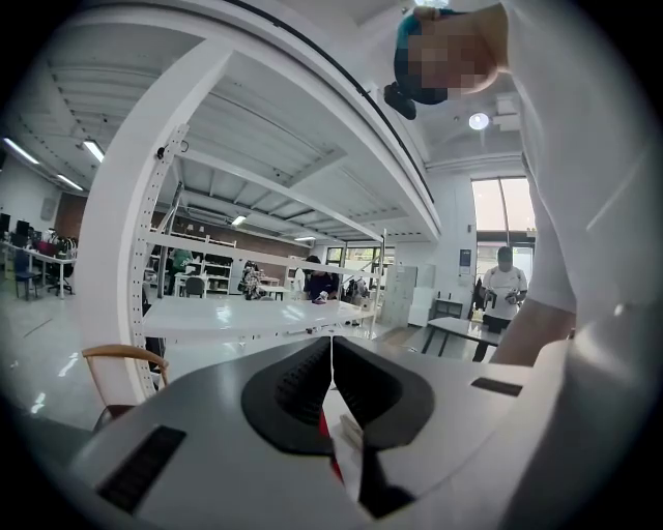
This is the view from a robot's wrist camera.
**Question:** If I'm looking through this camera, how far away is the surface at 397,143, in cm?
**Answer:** Maybe 153.2 centimeters.

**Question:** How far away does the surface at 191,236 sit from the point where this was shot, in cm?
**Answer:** That's 342.7 centimeters.

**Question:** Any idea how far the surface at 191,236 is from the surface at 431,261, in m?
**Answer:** Somewhere around 6.732 meters.

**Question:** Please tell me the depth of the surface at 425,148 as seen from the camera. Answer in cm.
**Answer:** It's roughly 349.3 centimeters from the lens.

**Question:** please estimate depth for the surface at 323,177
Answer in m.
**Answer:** Close to 2.347 meters.

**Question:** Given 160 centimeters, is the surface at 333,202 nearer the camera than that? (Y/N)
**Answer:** N

